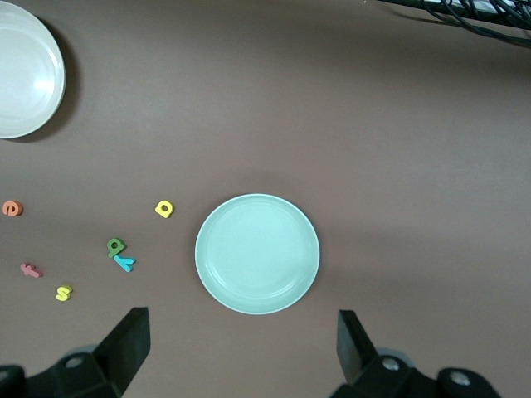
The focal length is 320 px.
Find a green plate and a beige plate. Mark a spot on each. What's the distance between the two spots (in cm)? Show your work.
Green plate: pixel (258, 254), depth ≈ 53.5 cm
Beige plate: pixel (21, 70), depth ≈ 49.9 cm
Difference in the image plane ≈ 47.4 cm
Depth difference = 53.5 − 49.9 = 3.6 cm
Straight-line distance = √(difference in the image plane² + depth difference²) = √(47.4² + 3.6²) = 47.5 cm
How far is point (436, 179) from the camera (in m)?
0.522
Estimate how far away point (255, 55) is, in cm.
50.1
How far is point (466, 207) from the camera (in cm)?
52.7
